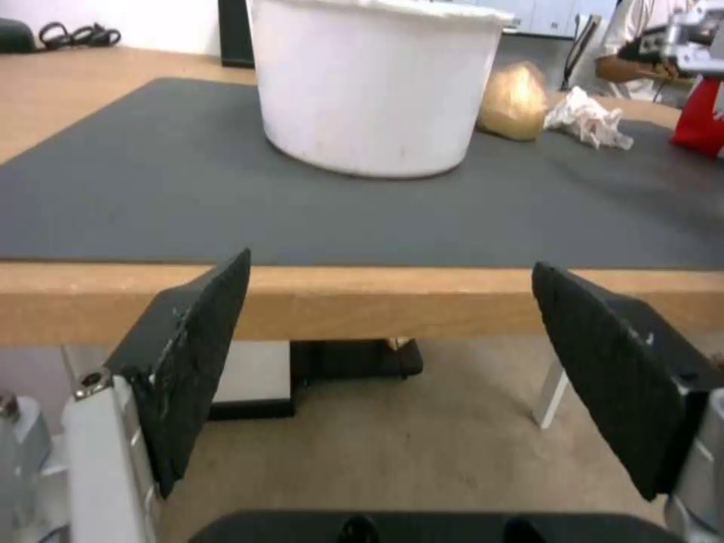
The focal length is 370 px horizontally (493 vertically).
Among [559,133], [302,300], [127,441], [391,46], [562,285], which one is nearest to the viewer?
[127,441]

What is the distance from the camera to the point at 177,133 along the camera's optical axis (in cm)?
32.5

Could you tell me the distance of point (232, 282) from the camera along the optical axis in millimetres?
115

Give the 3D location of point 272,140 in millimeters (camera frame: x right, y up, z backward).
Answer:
(-76, 86, -310)

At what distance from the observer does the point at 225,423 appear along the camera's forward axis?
111.2cm

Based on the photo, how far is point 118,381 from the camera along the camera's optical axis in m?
0.075

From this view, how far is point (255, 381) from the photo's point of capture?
1.087m

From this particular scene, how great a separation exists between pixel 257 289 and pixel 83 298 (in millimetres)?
83

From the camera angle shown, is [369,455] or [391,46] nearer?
[391,46]

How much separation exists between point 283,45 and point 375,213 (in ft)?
0.353

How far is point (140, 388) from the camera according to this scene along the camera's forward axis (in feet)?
0.247

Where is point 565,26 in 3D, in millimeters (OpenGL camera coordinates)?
(1564, 1444, -2804)

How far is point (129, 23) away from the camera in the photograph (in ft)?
2.228

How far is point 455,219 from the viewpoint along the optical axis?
0.258 m

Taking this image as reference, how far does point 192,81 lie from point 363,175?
329 millimetres

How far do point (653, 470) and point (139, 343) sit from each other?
0.116 meters

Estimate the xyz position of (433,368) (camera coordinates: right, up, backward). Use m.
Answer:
(0.263, -0.257, -1.360)

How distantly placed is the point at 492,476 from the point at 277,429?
64.9 centimetres

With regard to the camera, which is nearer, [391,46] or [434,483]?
[391,46]

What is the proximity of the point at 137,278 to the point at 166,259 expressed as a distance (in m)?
0.015

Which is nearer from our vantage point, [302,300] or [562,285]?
[562,285]

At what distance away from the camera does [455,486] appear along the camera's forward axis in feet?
3.432

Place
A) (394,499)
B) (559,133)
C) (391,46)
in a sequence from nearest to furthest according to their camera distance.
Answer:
(391,46), (559,133), (394,499)
